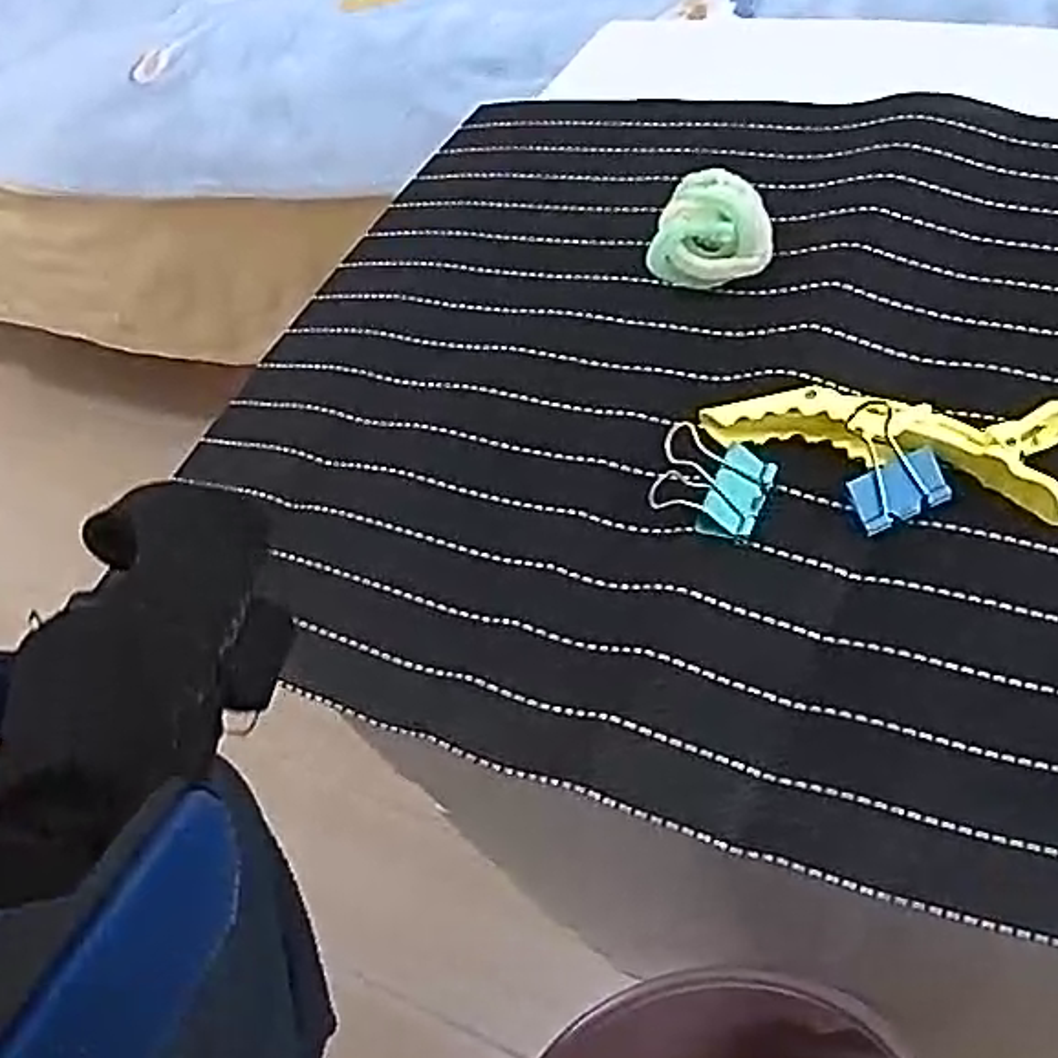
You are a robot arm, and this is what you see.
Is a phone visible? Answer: no
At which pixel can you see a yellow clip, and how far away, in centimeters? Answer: (903,427), 30.2 cm
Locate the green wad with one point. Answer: (711,229)
